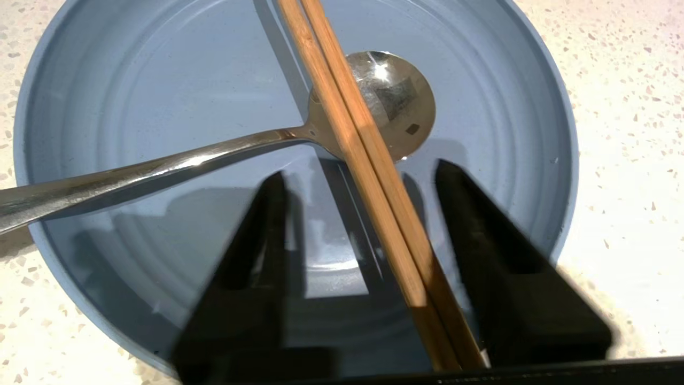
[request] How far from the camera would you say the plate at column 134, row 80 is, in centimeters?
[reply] ~14.0 cm.
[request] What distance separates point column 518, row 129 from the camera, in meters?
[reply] ~0.147 m.
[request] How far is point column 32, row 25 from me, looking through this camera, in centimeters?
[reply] ~15.2 cm.
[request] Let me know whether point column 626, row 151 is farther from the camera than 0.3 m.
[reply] No.
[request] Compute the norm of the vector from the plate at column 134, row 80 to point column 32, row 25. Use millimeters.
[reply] ~58 mm.
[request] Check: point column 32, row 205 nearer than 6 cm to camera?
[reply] No.
